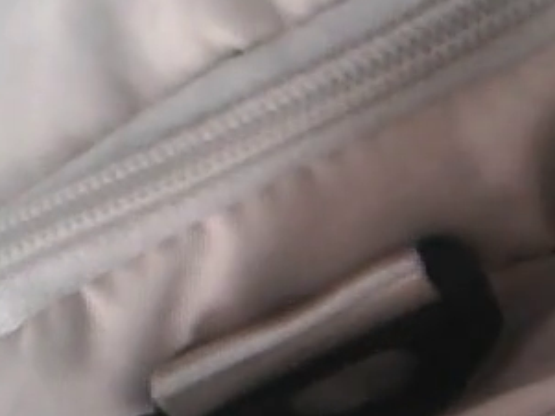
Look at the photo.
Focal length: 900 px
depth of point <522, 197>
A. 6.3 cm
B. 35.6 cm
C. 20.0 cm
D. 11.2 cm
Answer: D
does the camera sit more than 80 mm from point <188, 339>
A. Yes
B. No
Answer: A
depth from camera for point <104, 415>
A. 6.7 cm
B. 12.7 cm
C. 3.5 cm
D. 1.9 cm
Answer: B
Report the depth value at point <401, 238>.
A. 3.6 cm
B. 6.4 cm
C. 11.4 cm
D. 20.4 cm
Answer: C
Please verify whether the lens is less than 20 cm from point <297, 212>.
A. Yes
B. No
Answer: A
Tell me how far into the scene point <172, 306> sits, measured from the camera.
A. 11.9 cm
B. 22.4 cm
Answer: A
